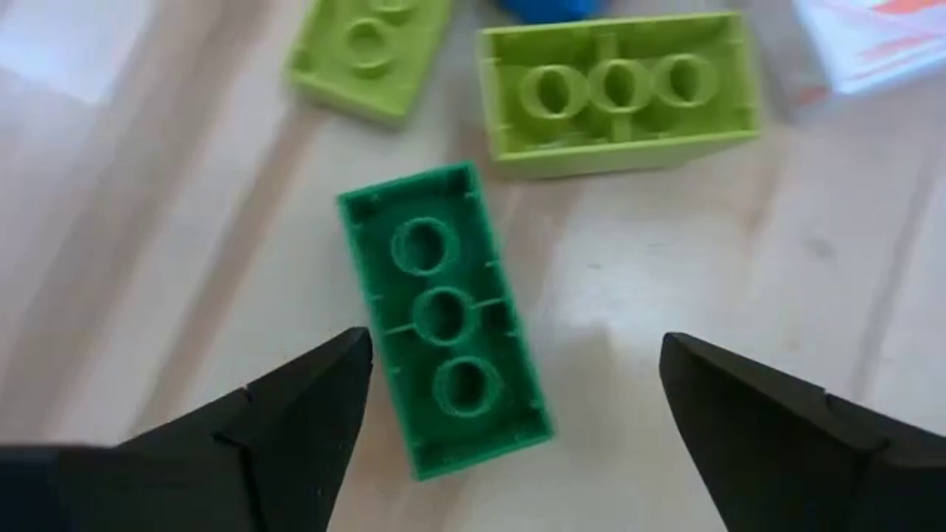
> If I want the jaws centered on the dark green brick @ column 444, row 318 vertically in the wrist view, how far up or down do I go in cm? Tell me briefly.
1 centimetre up relative to the gripper axis.
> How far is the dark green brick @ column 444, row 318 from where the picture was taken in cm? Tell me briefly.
Somewhere near 10 centimetres.
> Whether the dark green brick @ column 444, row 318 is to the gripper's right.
No.
